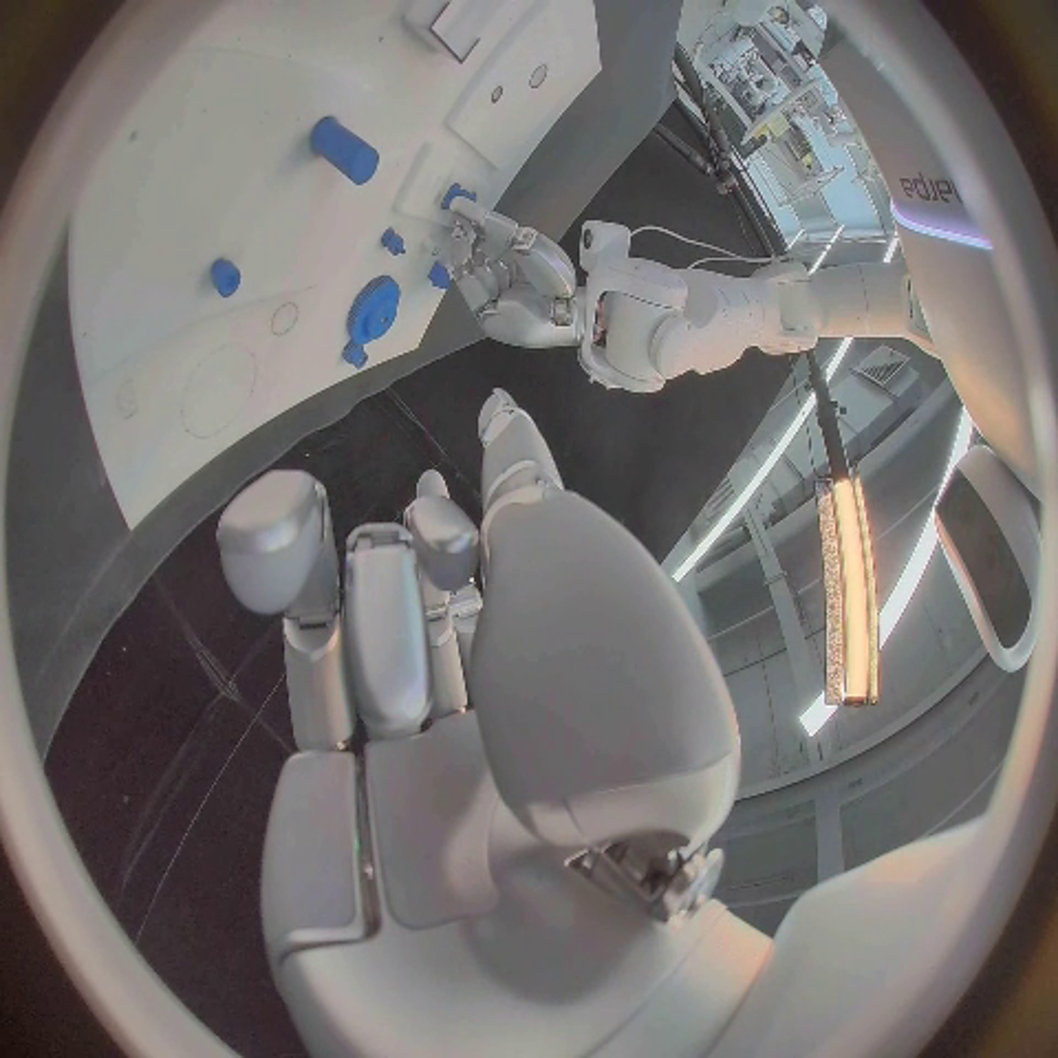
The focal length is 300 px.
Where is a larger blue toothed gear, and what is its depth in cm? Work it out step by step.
Pixel: (373, 314)
Opposite edges: (348, 362), (390, 279)
Apparent size = sqrt((390 - 348)**2 + (362 - 279)**2) = 93 px
True size ~ 7.7 cm
Distance = focal length * true size / apparent size = 300 * 7.7 / 93 = 24.8 cm
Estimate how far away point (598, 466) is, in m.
1.197
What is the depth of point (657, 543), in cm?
129.7
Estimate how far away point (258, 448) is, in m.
0.212
